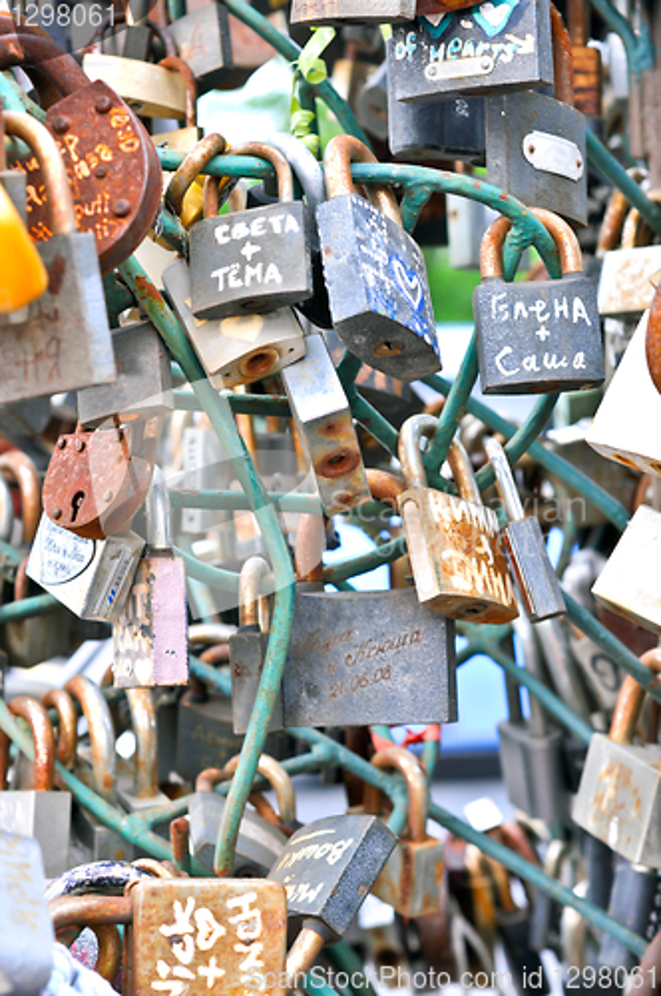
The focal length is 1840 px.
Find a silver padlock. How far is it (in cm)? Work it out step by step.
Position in the image: (154, 606)
Edge pixels: (148, 686), (162, 471)
Apparent size = sqrt((162 - 148)^2 + (686 - 471)^2) = 215 px
Actual size: about 9.4 cm
Distance from the camera = focal length * actual size / apparent size = 1840 * 9.4 / 215 = 80.4 cm
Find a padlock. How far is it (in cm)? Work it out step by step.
Position in the image: (375, 271)
Edge pixels: (333, 138), (407, 379)
Apparent size = sqrt((407 - 333)^2 + (379 - 138)^2) = 252 px
Actual size: about 10.3 cm
Distance from the camera = focal length * actual size / apparent size = 1840 * 10.3 / 252 = 75.2 cm
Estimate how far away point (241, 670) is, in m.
0.861
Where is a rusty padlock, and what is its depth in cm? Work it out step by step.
Position in the image: (98, 479)
Edge pixels: (56, 524), (154, 419)
Apparent size = sqrt((154 - 56)^2 + (524 - 419)^2) = 144 px
Actual size: about 6.1 cm
Distance from the camera = focal length * actual size / apparent size = 1840 * 6.1 / 144 = 77.9 cm
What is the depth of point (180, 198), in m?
0.764
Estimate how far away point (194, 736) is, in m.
1.228
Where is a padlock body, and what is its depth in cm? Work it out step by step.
Position in the image: (355, 664)
Edge pixels: (233, 676), (452, 654)
Apparent size = sqrt((452 - 233)^2 + (676 - 654)^2) = 220 px
Actual size: about 10.2 cm
Distance from the camera = focal length * actual size / apparent size = 1840 * 10.2 / 220 = 85.3 cm
